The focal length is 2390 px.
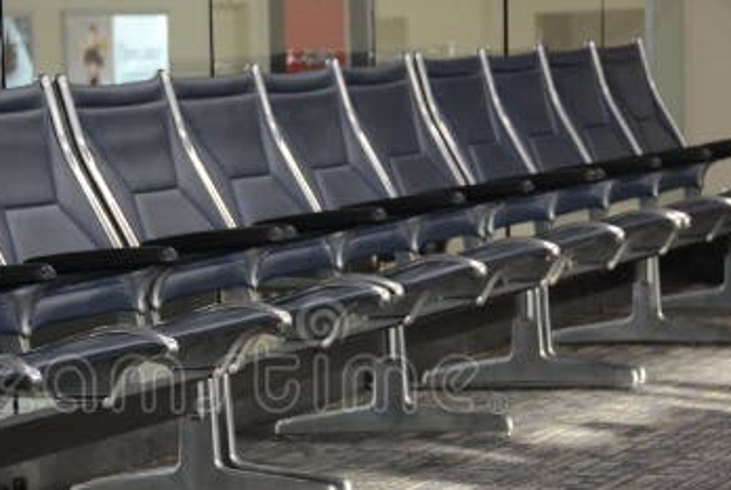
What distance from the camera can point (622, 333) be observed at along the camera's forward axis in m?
7.83

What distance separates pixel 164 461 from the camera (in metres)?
5.91

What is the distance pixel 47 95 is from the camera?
17.1ft

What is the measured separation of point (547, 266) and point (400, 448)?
85cm

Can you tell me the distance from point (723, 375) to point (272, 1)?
171 centimetres

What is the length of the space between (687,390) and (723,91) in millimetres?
3084

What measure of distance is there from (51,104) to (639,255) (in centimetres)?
267

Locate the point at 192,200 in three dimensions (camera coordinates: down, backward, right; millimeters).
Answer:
(-104, -5601, -405)

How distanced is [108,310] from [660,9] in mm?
4938

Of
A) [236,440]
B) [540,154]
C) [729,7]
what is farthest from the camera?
[729,7]

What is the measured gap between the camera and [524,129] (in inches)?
300

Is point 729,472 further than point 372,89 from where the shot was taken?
No

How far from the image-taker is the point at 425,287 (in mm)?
5742

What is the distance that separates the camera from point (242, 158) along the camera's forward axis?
233 inches

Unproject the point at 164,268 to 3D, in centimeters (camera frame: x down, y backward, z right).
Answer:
(5, -495, -41)

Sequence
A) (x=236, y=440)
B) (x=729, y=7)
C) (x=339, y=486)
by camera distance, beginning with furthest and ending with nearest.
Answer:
1. (x=729, y=7)
2. (x=236, y=440)
3. (x=339, y=486)

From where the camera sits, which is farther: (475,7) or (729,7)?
(729,7)

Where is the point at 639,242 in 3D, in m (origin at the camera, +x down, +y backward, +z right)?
(0.00, -7.23, 0.82)

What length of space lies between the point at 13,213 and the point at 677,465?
1.68 metres

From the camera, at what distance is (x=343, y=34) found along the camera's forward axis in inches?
289

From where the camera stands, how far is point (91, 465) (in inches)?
222

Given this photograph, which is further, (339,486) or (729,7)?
(729,7)

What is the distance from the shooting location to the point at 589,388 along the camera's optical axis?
689cm
